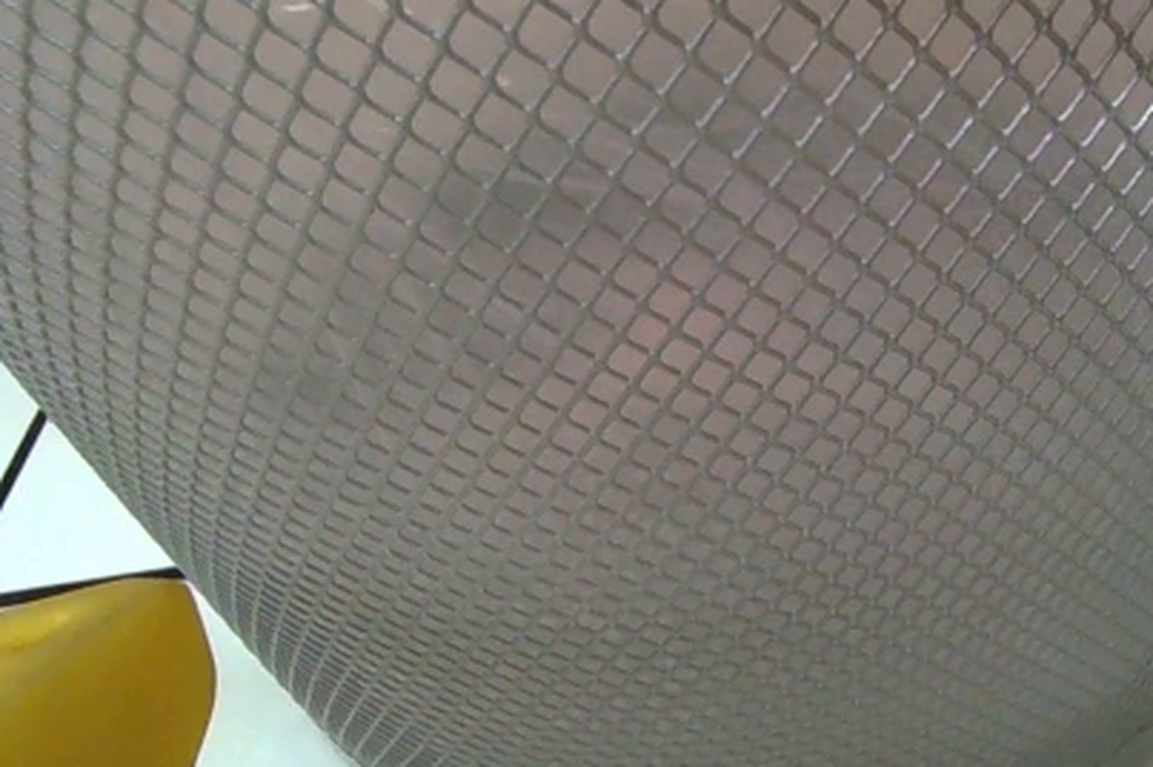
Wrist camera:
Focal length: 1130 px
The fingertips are 0.101 metres off the floor.
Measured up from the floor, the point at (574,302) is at 0.130 metres.
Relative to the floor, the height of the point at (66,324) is 0.126 metres.
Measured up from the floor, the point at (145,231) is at 0.138 metres.
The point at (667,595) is 0.091 metres above the floor.
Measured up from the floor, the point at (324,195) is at 0.141 metres.
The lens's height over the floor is 0.184 metres.
